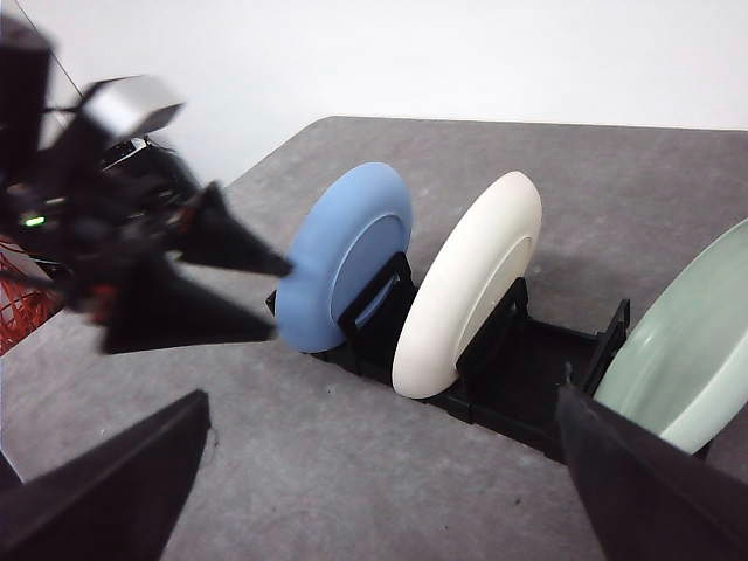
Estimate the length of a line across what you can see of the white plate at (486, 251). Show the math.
Physical size ~ 18.8 cm
Opposite edges: (397, 392), (532, 184)
Apparent size = sqrt((532 - 397)**2 + (392 - 184)**2) = 248 px
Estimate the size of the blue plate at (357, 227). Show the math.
Physical size ~ 18.6 cm
Opposite edges: (283, 339), (397, 173)
Apparent size = sqrt((397 - 283)**2 + (339 - 173)**2) = 201 px
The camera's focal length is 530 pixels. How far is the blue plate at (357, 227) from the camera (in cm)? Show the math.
Distance = focal length * physical size / apparent size = 530 * 18.6 / 201 = 49.0 cm
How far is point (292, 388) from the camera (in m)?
0.55
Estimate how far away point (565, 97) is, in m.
0.75
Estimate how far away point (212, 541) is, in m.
0.45
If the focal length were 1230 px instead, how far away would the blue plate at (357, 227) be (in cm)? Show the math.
Distance = focal length * physical size / apparent size = 1230 * 18.6 / 201 = 113.8 cm
